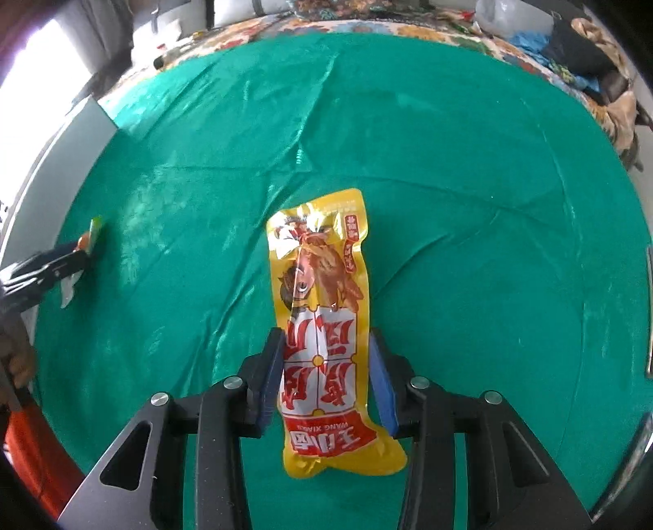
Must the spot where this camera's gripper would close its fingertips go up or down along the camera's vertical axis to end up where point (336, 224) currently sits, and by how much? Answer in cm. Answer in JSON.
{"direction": "up", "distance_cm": 6.1}

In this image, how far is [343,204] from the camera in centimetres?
13.6

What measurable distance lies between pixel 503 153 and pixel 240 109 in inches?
10.30

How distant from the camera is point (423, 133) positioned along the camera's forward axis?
175mm

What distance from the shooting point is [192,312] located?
150 mm

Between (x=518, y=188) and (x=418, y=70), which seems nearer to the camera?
(x=518, y=188)

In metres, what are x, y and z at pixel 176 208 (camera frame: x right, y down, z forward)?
(-0.125, -0.053, 0.183)

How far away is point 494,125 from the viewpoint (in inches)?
6.86

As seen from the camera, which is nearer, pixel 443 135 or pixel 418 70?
pixel 443 135

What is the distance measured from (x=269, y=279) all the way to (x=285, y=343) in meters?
0.05

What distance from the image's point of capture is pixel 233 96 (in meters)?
0.24

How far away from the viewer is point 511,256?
133 mm

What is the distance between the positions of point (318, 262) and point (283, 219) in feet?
0.12

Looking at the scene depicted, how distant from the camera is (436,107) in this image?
0.19 meters

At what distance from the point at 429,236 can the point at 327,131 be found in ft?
0.40

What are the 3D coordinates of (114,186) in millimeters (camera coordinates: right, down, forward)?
(-261, -103, 220)

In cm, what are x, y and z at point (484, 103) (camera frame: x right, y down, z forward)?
(17.3, -18.1, 18.7)

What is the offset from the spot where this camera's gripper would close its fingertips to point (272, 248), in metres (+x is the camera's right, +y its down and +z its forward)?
(-0.029, -0.048, 0.005)

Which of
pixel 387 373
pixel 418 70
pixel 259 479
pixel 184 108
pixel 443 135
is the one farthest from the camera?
pixel 184 108

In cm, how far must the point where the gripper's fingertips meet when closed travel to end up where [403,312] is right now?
4.5

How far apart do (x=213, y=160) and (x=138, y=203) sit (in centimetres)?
9.3

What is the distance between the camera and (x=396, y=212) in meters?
0.15

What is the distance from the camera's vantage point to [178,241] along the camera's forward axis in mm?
171

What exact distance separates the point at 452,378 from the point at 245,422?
10.8cm

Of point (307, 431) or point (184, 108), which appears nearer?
point (307, 431)

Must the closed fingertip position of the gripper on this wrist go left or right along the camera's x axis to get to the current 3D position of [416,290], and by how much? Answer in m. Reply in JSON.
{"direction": "right", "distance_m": 0.051}

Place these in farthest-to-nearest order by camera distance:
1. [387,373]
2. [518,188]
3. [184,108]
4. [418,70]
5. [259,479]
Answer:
[184,108] > [418,70] > [518,188] > [259,479] > [387,373]
